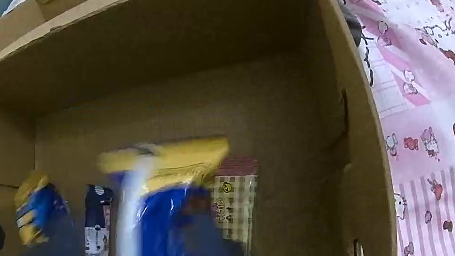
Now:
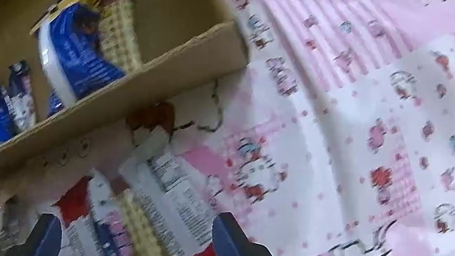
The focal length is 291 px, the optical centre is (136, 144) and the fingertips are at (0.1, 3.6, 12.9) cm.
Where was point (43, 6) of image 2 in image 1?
[137, 134]
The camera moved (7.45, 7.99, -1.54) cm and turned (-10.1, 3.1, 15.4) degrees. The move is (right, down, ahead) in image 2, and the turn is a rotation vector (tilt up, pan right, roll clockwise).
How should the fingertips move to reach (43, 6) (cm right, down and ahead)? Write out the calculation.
Same point in image 1: (137, 134)
Lens distortion: too large to triangulate
Estimated depth ≈ 24.7 cm
Right of the camera ≈ -8.9 cm
Down from the camera ≈ -13.2 cm
From the fingertips = (right, down, depth) - fingertips = (-8.9, -13.2, 24.7) - (0.1, 3.6, 12.9) = (-9.0, -16.8, 11.8) cm
Between the fingers? no
